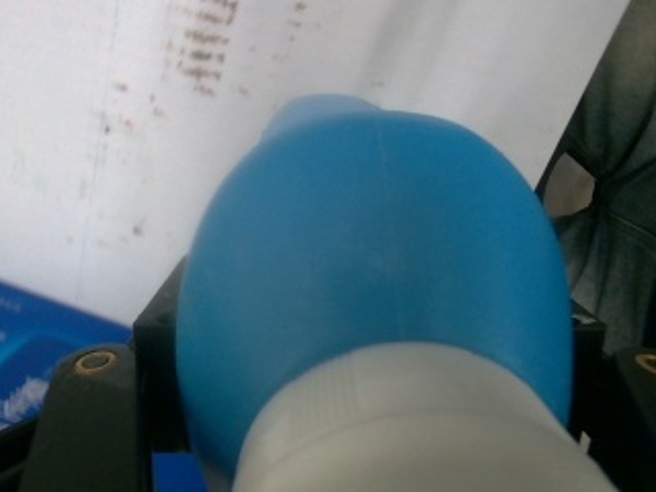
does the camera sit more than 10 centimeters from the bottle at [372, 267]
Format: JSON

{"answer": false}

Is the spot at [199, 361] more remote from the camera than the spot at [357, 91]? Format: JSON

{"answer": false}

How do the spot at [476, 415] and the spot at [242, 386] compare, which is closer to the camera? Format: JSON

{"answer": "spot at [476, 415]"}

Does the spot at [267, 326] appear deeper in the image than the spot at [37, 365]? Format: JSON

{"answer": false}

